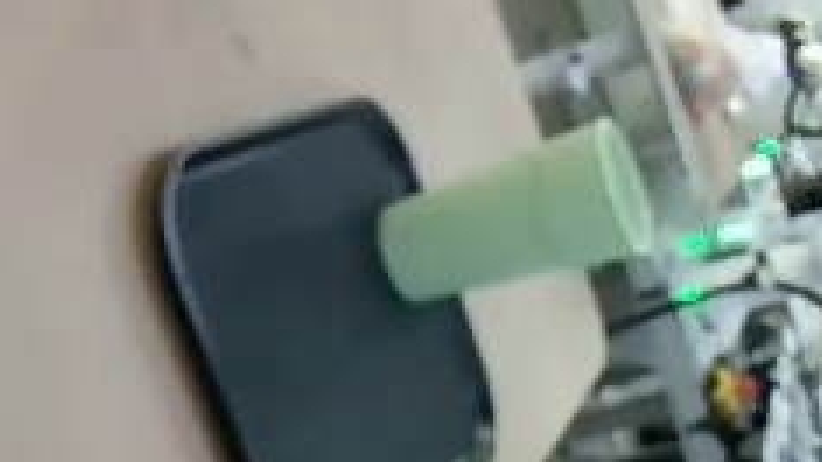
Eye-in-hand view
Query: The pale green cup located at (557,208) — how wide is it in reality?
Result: 7.1 cm
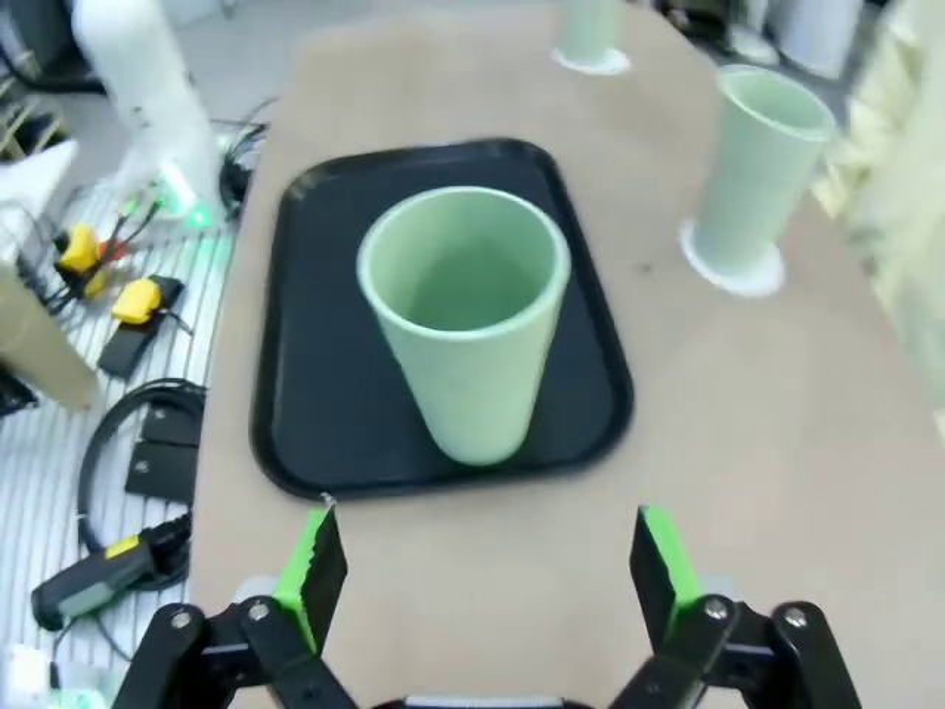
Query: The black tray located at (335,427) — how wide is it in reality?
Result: 25.8 cm
